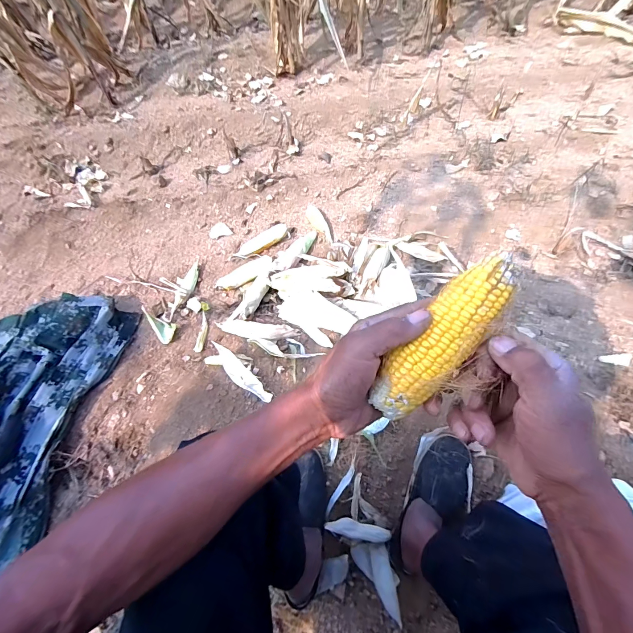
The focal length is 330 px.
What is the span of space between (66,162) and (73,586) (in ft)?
5.499

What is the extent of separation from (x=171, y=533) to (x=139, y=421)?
25.74 inches

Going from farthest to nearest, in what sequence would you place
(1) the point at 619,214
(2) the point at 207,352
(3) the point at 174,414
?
(1) the point at 619,214 > (2) the point at 207,352 > (3) the point at 174,414

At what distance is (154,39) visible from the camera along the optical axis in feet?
6.471

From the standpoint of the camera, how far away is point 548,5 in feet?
5.845

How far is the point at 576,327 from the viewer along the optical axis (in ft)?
2.748

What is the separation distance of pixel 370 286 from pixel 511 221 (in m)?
0.580

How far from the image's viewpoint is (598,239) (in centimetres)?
108.6

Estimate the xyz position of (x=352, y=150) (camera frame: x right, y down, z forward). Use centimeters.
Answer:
(14.4, -66.8, 134.5)

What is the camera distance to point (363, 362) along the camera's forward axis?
0.863 ft

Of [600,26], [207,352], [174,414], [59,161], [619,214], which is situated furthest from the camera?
[600,26]

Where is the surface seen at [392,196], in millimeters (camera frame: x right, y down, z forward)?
(269, -424, 1184)

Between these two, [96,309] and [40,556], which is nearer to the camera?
[40,556]

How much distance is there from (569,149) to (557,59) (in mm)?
737

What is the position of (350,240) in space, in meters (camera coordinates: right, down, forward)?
(0.113, -0.253, 1.105)

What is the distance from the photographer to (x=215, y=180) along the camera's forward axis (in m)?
1.295

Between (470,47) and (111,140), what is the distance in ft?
5.925

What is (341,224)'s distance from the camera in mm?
1138

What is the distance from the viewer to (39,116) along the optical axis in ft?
5.184

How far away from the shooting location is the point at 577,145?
128.5 centimetres

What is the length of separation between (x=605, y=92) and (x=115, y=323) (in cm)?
215.8

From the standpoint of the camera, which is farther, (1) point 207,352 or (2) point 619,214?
(2) point 619,214

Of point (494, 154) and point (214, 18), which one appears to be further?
point (214, 18)
